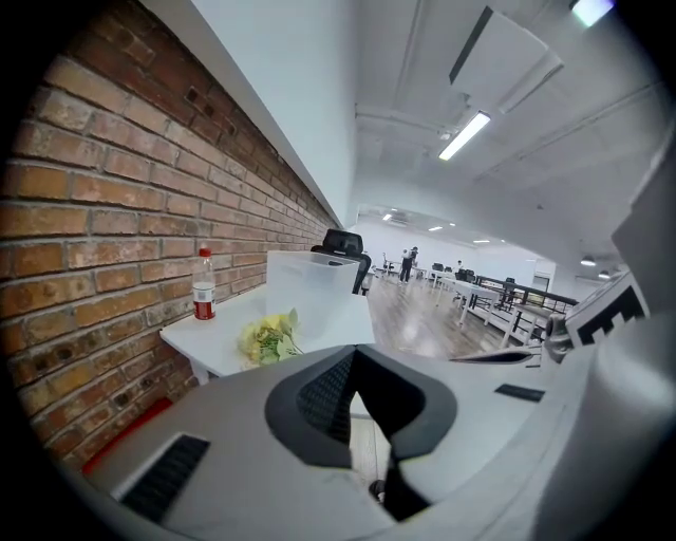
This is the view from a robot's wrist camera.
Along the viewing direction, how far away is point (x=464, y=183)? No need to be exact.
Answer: About 9 ft.
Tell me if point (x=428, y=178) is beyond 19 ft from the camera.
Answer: No.
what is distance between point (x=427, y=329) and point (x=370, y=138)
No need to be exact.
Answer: About 11 ft.
